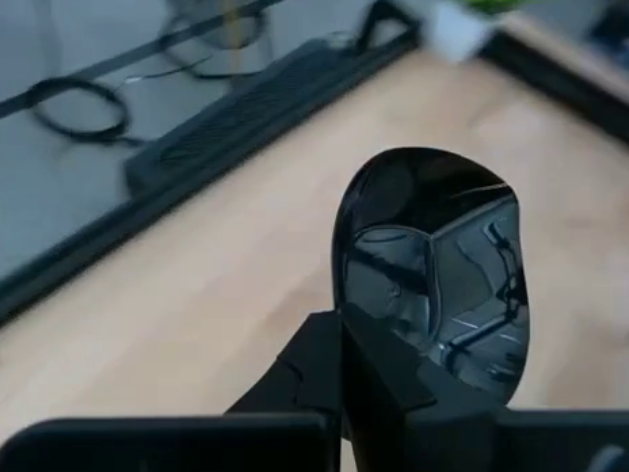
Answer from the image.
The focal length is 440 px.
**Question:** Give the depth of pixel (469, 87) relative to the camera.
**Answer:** The camera is 54.0 cm from pixel (469, 87).

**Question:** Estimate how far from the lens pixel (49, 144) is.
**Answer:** It's roughly 143.3 cm from the lens.

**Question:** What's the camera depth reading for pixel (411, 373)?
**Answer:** It's 6.9 cm away.

